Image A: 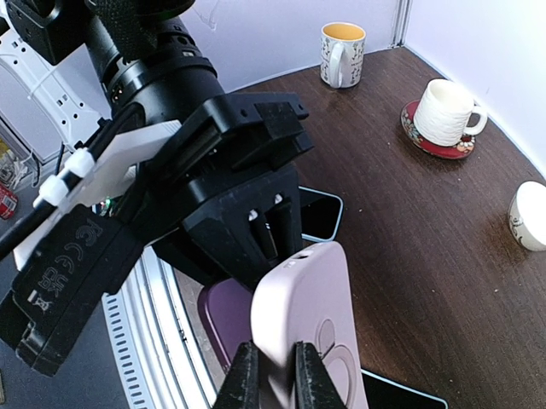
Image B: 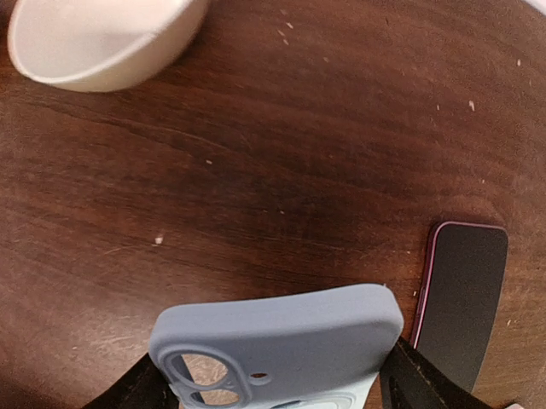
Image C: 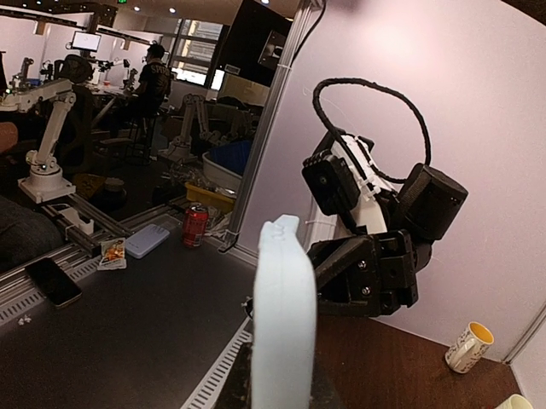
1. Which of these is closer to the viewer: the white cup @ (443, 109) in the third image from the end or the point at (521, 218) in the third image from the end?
The point at (521, 218) in the third image from the end
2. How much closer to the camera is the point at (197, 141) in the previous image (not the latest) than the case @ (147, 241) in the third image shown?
0.539 meters
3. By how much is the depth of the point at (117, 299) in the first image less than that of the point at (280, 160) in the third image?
0.379 meters
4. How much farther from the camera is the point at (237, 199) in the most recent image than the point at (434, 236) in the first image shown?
0.410 meters
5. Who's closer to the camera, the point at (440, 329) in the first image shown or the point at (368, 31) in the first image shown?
The point at (440, 329) in the first image shown
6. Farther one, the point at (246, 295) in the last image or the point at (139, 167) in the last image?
The point at (139, 167) in the last image
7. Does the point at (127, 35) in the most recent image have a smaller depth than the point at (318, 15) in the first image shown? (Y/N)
N
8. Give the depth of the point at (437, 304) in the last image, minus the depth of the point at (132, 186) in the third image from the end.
0.597 meters
